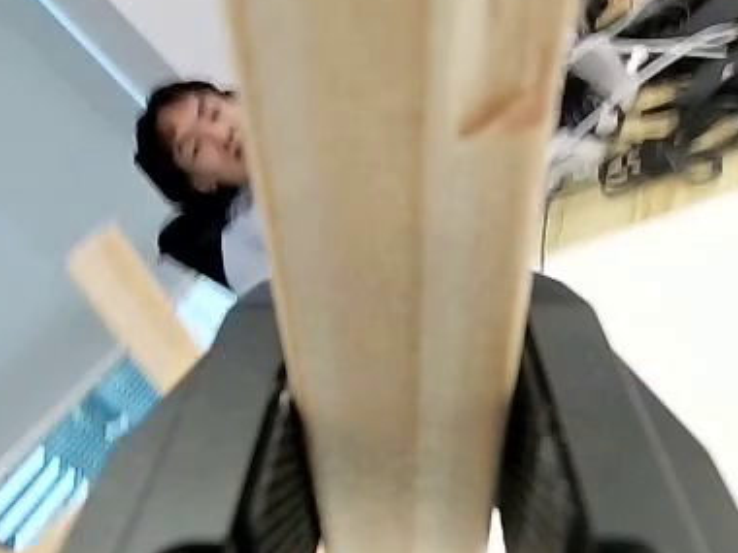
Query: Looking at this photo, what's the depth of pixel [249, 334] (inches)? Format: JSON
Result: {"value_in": 2.8}
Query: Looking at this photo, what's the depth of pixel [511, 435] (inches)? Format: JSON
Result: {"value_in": 2.7}
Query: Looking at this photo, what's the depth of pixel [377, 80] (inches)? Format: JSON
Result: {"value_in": 1.9}
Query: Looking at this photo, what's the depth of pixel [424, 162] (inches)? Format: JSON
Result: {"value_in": 2.1}
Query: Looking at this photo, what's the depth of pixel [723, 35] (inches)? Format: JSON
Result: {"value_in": 20.5}
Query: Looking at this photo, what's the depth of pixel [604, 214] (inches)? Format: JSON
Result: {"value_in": 18.6}
